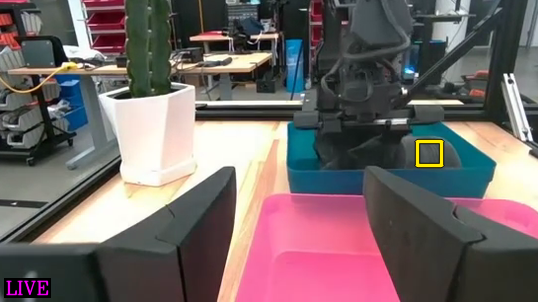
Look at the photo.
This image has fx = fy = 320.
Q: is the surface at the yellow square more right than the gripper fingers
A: Yes.
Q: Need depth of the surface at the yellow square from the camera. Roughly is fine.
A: I'd estimate 0.42 metres.
